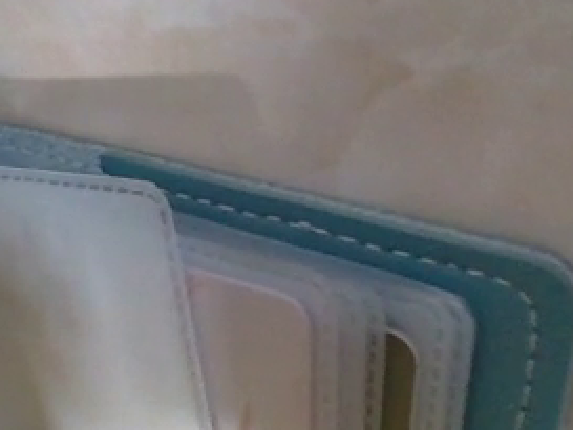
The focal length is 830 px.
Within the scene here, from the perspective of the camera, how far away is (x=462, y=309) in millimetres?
78

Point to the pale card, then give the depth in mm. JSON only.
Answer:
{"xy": [261, 368], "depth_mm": 85}

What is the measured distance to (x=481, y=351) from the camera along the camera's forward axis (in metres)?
0.080

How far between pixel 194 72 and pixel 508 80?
0.035m

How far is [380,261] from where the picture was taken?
0.273 ft

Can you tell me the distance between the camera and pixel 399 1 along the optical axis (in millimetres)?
77

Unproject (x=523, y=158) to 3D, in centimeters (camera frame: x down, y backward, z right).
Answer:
(-0.5, -7.7, 2.2)

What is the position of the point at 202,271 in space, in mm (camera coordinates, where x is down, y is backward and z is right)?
(6, -85, -9)

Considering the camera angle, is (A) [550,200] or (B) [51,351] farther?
(B) [51,351]

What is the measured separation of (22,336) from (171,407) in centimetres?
2.4

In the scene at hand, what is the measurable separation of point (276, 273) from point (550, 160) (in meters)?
0.028

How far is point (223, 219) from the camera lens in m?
0.091

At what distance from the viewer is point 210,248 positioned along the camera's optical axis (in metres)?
0.086

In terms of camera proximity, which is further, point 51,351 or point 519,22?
point 51,351

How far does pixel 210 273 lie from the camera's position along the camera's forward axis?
85 millimetres

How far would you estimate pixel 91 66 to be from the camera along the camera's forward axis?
100mm

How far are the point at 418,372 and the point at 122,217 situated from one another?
35mm

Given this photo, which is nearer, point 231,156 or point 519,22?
point 519,22
